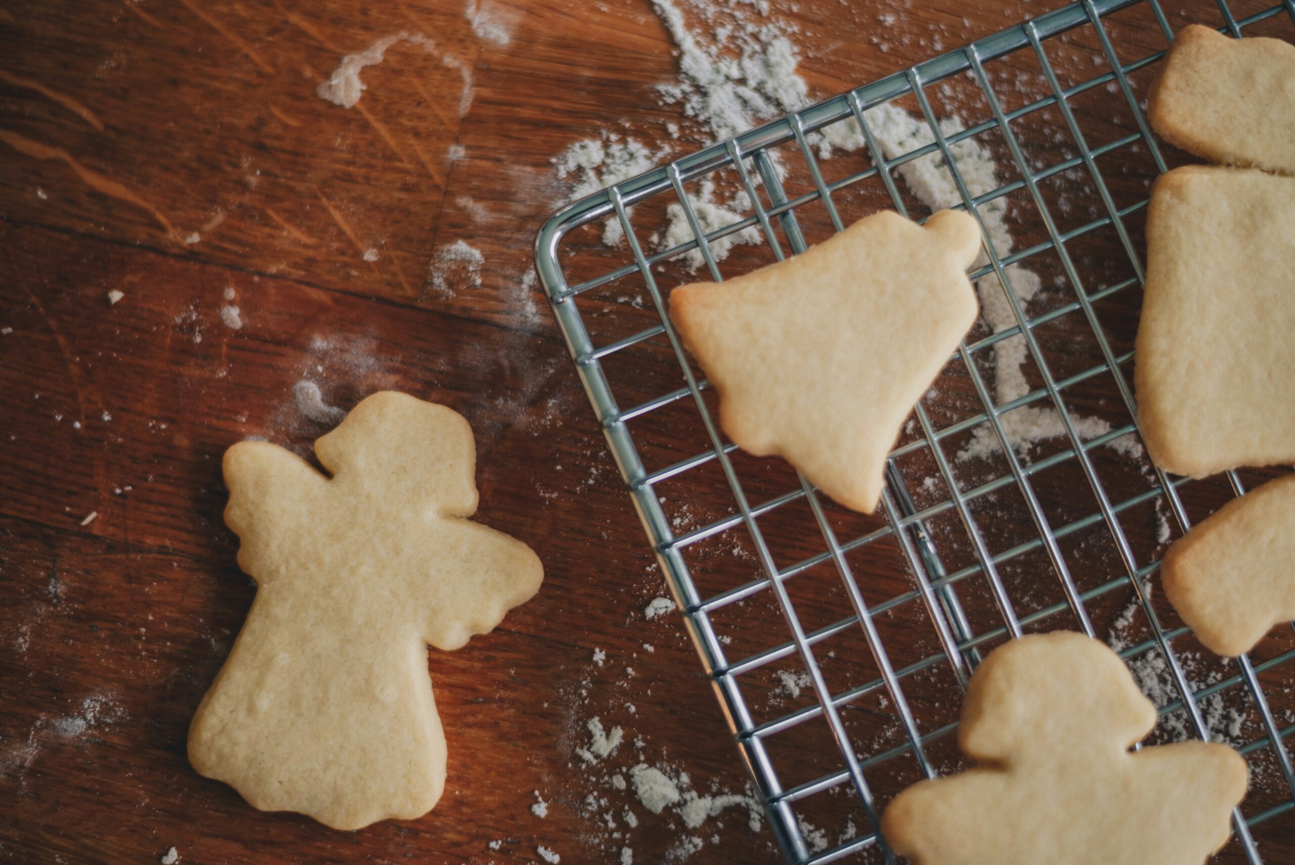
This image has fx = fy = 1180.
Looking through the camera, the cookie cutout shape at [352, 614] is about 20.7 cm away.
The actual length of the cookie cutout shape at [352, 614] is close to 7.6 cm.
